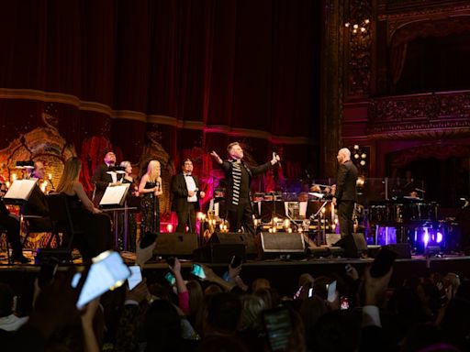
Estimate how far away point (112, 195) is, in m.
8.992
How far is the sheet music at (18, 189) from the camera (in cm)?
780.1
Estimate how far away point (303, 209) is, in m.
13.109
